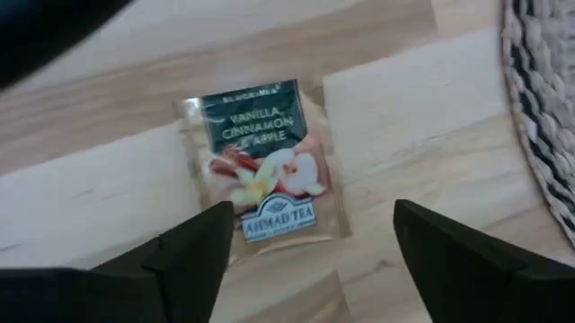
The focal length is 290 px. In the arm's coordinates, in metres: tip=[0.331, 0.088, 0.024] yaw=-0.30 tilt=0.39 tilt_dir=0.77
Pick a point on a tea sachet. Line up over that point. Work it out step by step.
Tea sachet: pixel (260, 170)
Where the gripper would land: (299, 203)
Offset right in the image ~ -0.018 m
Offset up in the image ~ 0.015 m
Image right, in the arm's axes = (cos(yaw), sin(yaw)) = (cos(-0.30), sin(-0.30)) = (0.955, -0.296)
Image up, in the arm's axes = (-sin(yaw), cos(yaw)) = (0.296, 0.955)
Move = offset right * image right + offset up * image up = -0.018 * (0.955, -0.296) + 0.015 * (0.296, 0.955) = (-0.013, 0.020) m
New position = tip + move = (0.331, 0.088) + (-0.013, 0.020) = (0.318, 0.108) m
Length of the move = sqrt((-0.013)**2 + 0.020**2) = 0.024 m
Lined up to begin with (within 0.02 m)? 0.024 >= 0.02, so no
